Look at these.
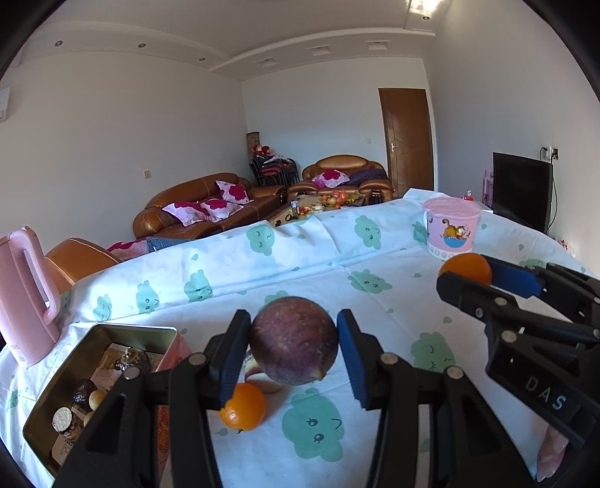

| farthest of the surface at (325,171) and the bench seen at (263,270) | The surface at (325,171) |
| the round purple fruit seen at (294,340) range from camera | 10 cm |
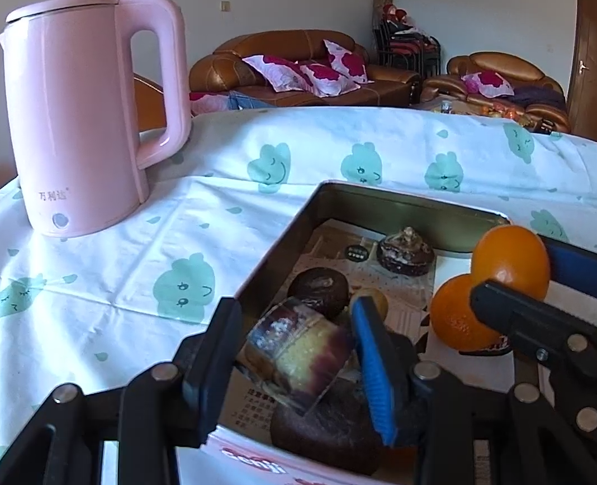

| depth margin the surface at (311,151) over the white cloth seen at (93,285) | 13 cm |
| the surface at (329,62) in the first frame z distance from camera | 305 cm |
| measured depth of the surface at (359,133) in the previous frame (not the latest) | 352 cm |
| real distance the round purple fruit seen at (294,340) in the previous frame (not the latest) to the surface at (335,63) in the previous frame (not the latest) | 468 cm |
